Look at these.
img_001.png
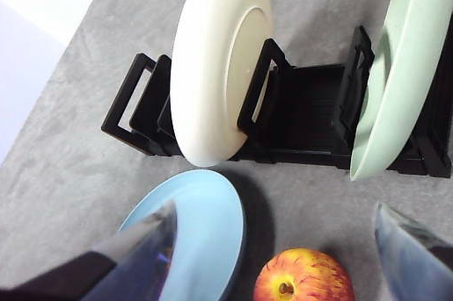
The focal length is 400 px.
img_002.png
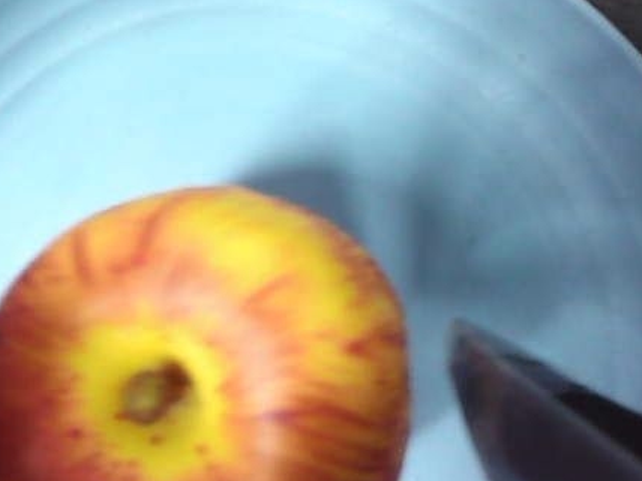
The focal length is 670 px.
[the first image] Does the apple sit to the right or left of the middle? Right
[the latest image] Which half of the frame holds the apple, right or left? Left
